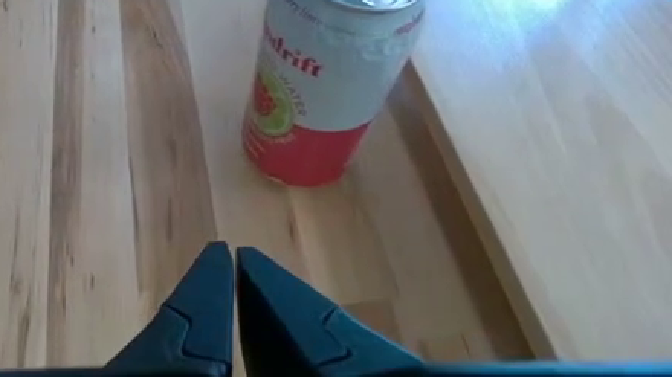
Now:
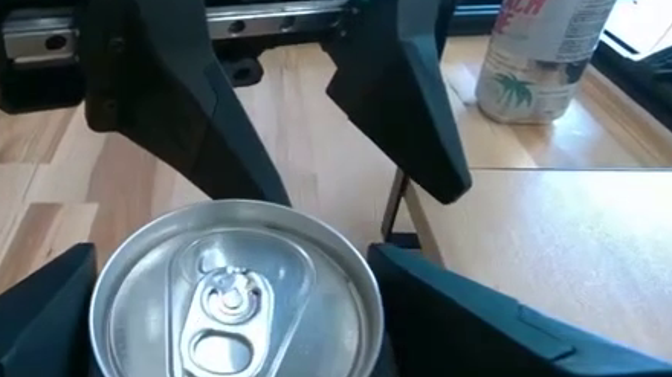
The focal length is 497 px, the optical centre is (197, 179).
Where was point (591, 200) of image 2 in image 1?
out of view
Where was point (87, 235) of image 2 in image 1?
[120, 16]
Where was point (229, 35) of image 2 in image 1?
out of view
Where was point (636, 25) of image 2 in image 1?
out of view
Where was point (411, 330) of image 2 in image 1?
on the gripper
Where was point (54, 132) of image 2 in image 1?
out of view
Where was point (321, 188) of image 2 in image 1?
out of view
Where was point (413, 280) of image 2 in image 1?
on the gripper
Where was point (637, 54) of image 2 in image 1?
out of view
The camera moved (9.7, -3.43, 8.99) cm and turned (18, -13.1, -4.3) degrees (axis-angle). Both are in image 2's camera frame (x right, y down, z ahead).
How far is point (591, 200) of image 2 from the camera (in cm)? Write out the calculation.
In image 1: out of view, so can't triangulate
Depth by eye ≈ 21.5 cm
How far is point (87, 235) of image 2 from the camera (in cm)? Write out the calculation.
In image 1: (120, 16)
Lens distortion: small
Corrected for the turn = (120, 16) rotated by (-18, 13.1, 4.3) degrees = (242, 178)
Disparity in x = 242 - 87 = 155 px
Pixels from centre = 242 - 197 = 45 px
Depth = (focal length × move right - pixels from centre × move ahead) / disparity = (497 × 9.7 - 45 × 8.99) / 155 = (4820.9 - 404.55) / 155 = 4416.35 / 155 = 28.5 cm
